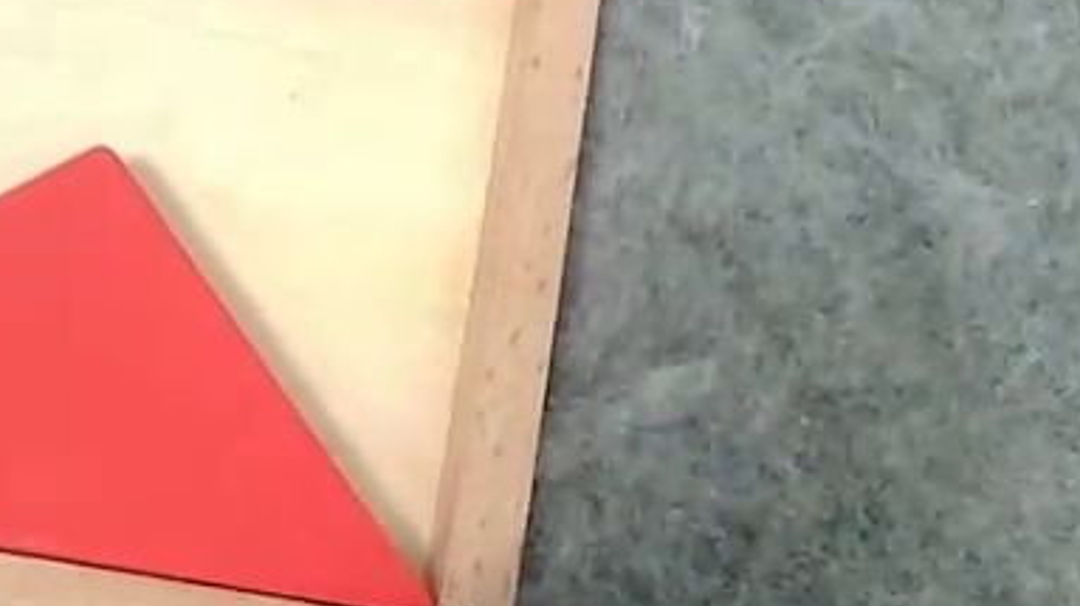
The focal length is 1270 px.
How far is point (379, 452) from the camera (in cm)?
16.5
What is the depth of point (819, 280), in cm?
19.2
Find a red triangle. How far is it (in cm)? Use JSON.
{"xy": [43, 384], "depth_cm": 14.5}
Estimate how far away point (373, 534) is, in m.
0.156
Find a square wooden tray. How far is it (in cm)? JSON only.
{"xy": [537, 204], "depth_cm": 17.7}
